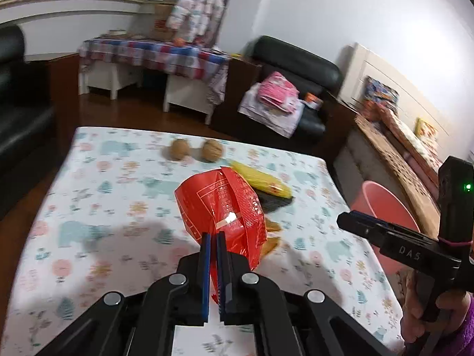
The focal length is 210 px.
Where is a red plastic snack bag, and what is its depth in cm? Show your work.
Position in the image: (215, 201)
Endpoints: (190, 234), (261, 208)
Span in pixels = √((261 - 190)² + (234 - 208)²) = 76 px
Physical span ≈ 5.2 cm
Distance from the camera = focal length · physical span / span in pixels = 210 · 5.2 / 76 = 14.4 cm
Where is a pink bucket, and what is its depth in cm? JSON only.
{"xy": [373, 199], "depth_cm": 41.8}
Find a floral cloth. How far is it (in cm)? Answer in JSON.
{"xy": [108, 229], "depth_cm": 21.4}
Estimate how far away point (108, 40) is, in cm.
123.6
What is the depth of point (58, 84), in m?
0.635
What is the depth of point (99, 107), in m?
1.441
